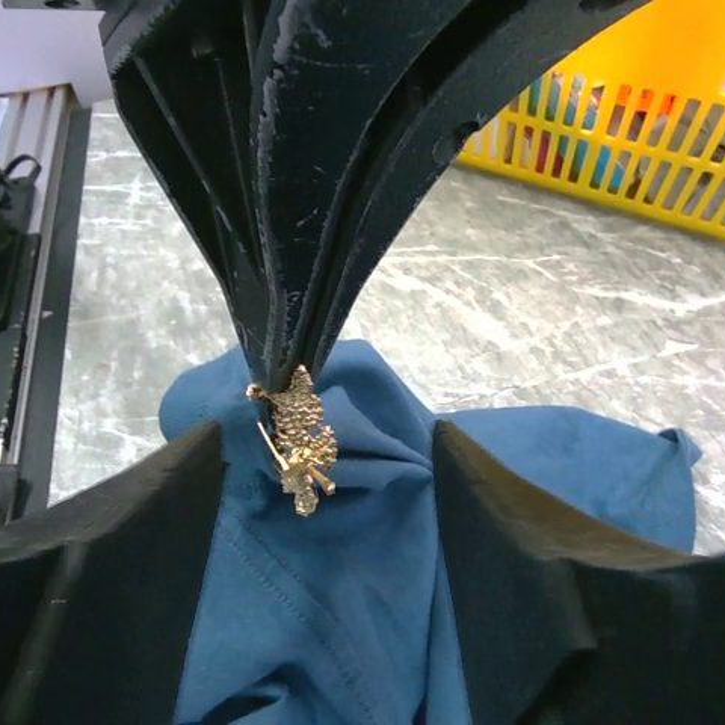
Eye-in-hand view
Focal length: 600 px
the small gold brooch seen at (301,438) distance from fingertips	0.8 centimeters.
